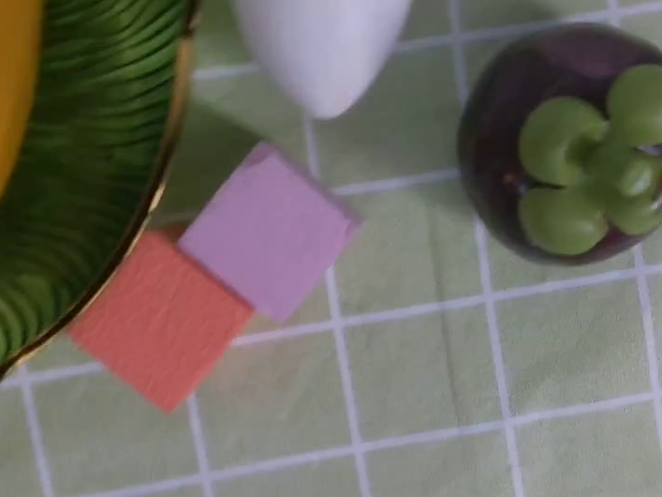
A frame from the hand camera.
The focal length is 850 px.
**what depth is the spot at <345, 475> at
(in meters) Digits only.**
0.267

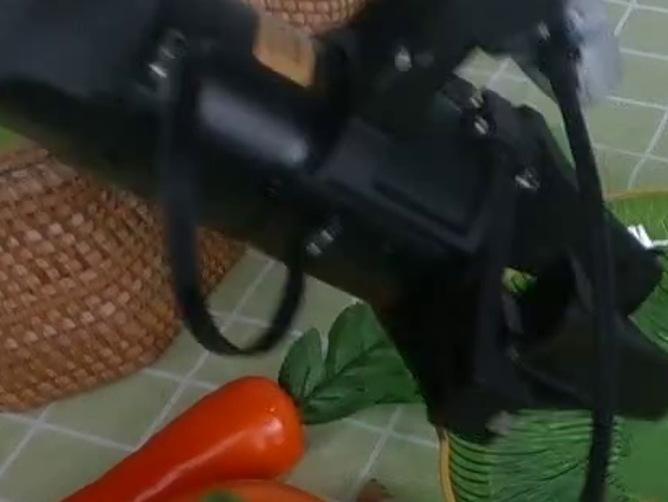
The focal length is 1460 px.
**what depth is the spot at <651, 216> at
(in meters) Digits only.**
0.630

